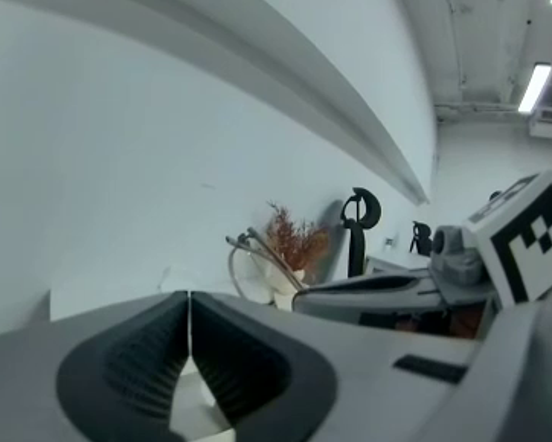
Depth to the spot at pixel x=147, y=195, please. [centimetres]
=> 43.8 centimetres.
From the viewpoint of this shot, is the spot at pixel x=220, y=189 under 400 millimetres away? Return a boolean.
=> False
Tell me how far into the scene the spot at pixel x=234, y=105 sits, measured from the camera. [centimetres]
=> 56.1 centimetres.
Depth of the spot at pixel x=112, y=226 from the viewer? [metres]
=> 0.394 metres.
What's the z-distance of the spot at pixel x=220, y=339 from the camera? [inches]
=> 3.5 inches.
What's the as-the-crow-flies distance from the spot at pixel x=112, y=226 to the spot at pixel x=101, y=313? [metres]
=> 0.420 metres.
